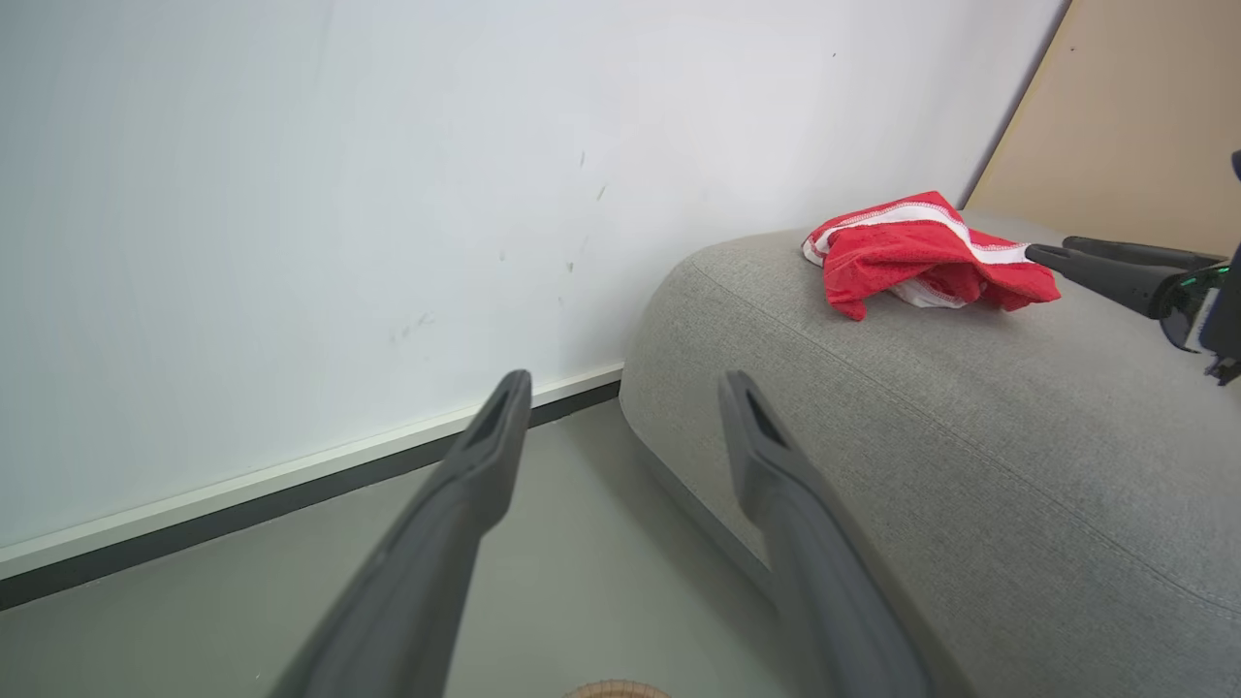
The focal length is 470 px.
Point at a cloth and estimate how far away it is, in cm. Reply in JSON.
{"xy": [903, 248], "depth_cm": 37.8}
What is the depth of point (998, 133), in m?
1.187
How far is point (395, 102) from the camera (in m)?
0.367
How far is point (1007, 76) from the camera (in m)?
1.034
